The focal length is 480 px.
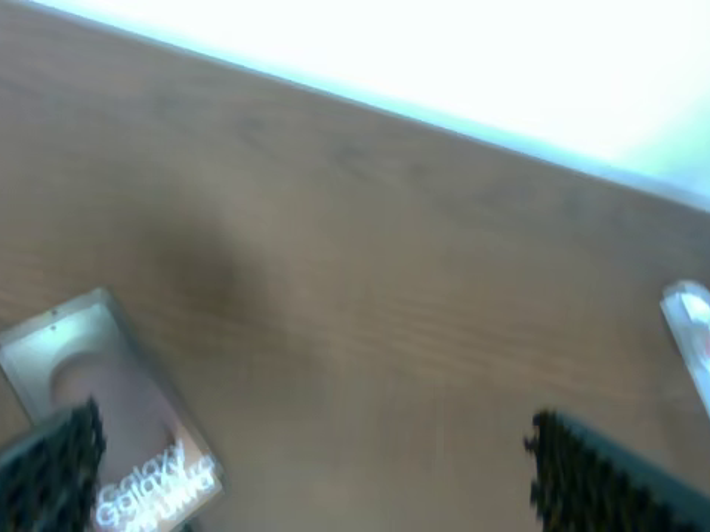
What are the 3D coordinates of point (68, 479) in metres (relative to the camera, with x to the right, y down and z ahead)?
(-0.049, 0.036, 0.078)

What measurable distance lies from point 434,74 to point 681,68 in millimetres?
299

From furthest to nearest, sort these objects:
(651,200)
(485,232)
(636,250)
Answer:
(651,200) > (636,250) > (485,232)

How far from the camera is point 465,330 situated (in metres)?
0.48

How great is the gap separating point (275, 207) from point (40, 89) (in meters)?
0.24

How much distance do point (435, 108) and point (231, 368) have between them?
0.43 metres

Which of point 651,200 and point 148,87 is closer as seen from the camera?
point 148,87

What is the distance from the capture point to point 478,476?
0.41m

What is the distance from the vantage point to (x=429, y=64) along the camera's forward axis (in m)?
0.56

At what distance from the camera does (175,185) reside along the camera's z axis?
427 millimetres

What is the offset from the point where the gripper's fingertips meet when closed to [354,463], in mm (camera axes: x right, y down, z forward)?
(5, 117, 272)

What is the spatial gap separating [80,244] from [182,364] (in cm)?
12.5

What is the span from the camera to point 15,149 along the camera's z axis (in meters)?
0.38

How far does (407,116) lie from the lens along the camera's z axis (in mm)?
622

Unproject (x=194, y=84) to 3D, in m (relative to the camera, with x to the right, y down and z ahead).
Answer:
(-0.170, -0.192, 0.498)

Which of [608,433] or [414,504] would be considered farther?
[608,433]

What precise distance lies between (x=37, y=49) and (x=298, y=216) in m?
0.29

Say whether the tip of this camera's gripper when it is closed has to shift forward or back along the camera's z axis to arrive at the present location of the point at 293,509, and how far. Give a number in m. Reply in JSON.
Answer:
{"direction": "forward", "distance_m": 0.238}

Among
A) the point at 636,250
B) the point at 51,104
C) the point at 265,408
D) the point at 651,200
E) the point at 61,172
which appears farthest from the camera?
the point at 651,200

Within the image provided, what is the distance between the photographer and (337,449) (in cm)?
36.8

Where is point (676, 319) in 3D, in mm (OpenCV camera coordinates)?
(401, 67, 617)

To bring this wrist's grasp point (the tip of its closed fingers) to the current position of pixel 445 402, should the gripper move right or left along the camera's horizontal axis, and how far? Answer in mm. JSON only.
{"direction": "right", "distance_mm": 86}

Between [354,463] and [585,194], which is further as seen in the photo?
[585,194]

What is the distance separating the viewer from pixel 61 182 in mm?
382

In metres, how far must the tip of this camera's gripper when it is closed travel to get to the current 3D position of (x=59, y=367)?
0.29

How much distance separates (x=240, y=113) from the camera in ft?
1.66

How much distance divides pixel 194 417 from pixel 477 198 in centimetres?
41.5
